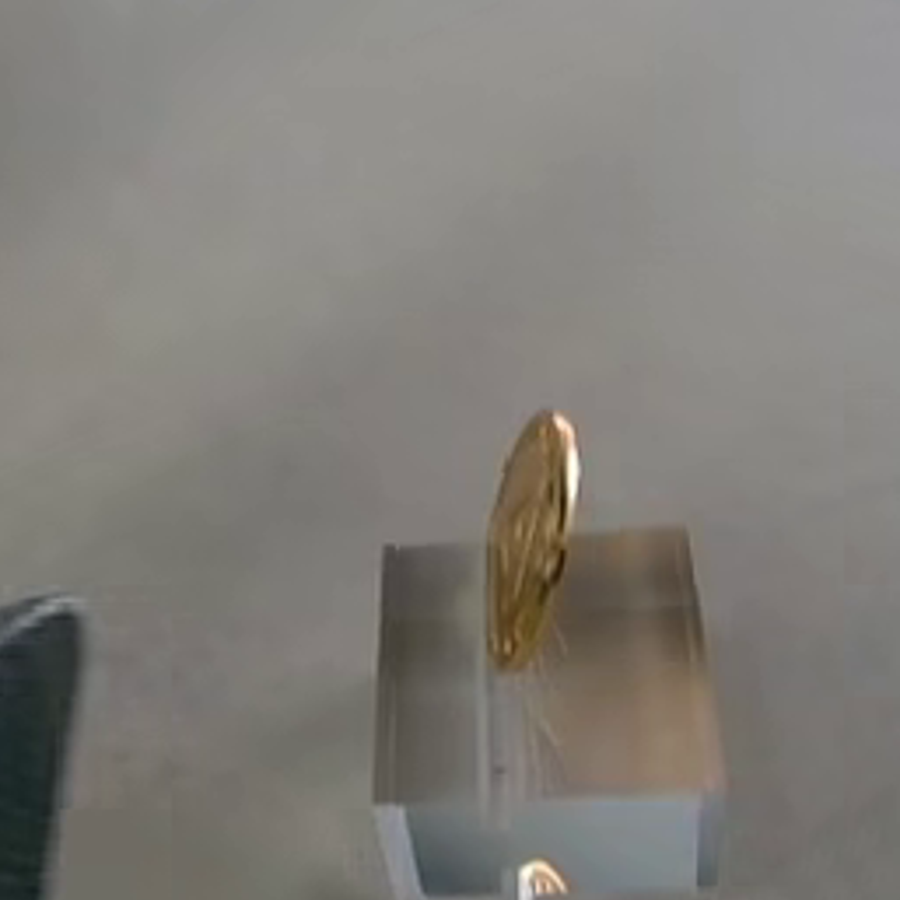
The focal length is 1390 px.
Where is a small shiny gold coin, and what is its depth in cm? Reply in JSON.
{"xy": [530, 520], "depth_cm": 11.8}
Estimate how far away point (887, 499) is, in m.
0.150
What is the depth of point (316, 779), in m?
0.137
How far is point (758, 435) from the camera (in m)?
0.160
